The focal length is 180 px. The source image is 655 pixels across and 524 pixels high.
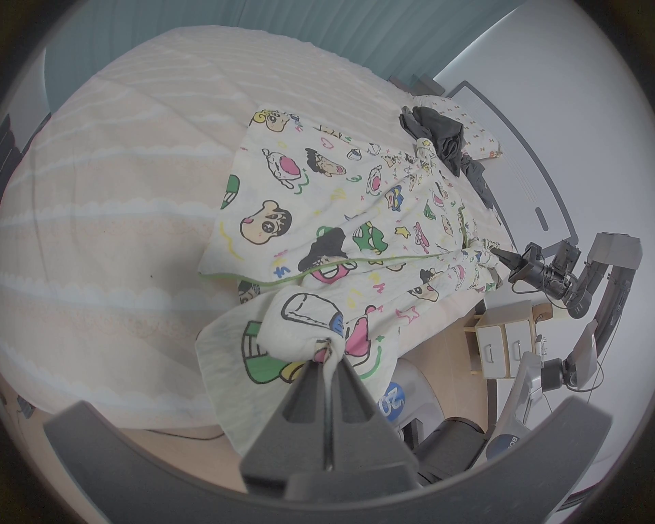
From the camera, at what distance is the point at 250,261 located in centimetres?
12.6

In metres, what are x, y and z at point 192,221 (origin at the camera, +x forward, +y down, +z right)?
(0.122, -0.033, -0.110)

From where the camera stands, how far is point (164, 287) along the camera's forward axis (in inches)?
3.86

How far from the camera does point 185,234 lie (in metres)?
0.116

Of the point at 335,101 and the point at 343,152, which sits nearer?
the point at 343,152

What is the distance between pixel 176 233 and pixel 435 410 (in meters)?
0.671

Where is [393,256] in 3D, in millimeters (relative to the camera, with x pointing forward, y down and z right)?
(189, -6, 74)

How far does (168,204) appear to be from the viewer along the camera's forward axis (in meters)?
0.115

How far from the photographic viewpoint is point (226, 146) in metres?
0.156

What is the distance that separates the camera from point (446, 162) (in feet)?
1.718

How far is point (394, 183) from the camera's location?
0.892 ft

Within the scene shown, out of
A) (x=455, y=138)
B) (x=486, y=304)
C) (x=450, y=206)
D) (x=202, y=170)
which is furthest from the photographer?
(x=486, y=304)

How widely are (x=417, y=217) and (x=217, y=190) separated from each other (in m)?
0.267

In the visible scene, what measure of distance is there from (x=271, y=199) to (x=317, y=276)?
87 mm

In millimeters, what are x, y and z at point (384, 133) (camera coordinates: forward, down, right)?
(357, -309, 139)

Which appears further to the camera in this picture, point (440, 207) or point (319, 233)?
point (440, 207)

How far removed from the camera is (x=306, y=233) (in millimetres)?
159

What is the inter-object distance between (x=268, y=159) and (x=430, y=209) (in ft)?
0.968

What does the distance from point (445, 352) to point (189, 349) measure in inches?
45.14

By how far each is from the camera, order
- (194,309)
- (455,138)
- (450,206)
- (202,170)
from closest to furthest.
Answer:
(194,309), (202,170), (450,206), (455,138)

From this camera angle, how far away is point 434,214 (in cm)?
30.0

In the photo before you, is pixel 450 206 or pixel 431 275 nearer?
pixel 431 275

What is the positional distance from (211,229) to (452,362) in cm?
125.4
